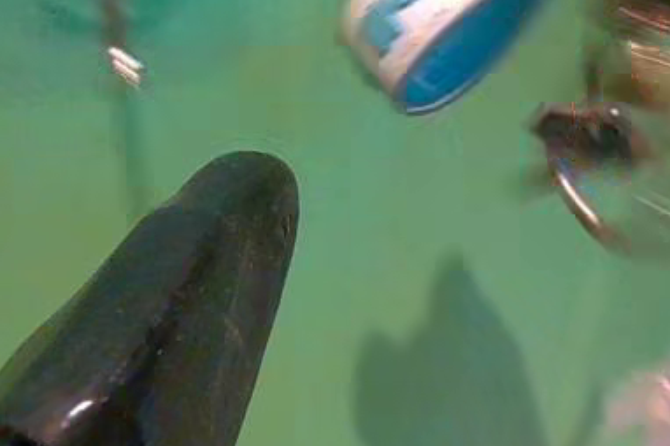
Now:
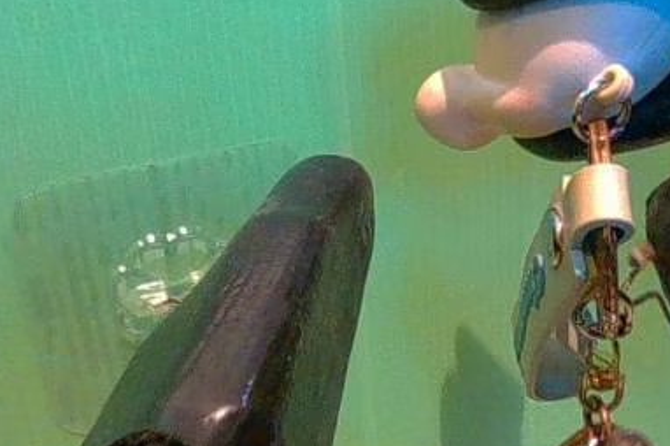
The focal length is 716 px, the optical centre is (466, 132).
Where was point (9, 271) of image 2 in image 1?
out of view
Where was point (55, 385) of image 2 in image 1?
out of view
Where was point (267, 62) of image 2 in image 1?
out of view
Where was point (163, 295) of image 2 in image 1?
out of view
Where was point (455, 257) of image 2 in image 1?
out of view
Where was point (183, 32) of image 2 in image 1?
out of view
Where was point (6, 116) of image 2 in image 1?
out of view
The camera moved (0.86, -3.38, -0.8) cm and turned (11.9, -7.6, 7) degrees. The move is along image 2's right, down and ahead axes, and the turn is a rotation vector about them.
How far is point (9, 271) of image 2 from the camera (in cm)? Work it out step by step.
Same point in image 1: out of view, so can't triangulate
Estimated depth ≈ 14.2 cm
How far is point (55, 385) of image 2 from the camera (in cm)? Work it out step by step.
Same point in image 1: out of view, so can't triangulate
Estimated depth ≈ 15.2 cm
